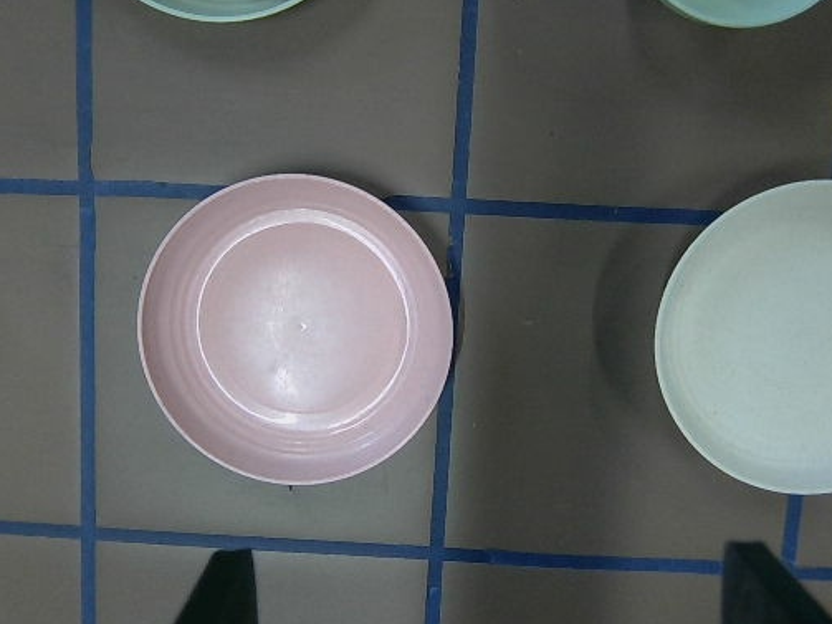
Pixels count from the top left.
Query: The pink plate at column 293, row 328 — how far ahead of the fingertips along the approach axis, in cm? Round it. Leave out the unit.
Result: 35
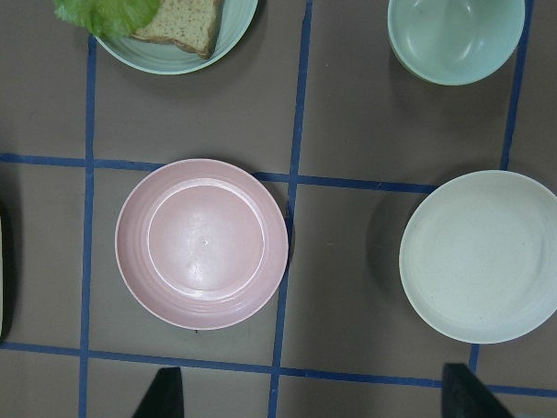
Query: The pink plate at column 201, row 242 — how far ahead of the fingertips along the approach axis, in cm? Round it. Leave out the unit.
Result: 36
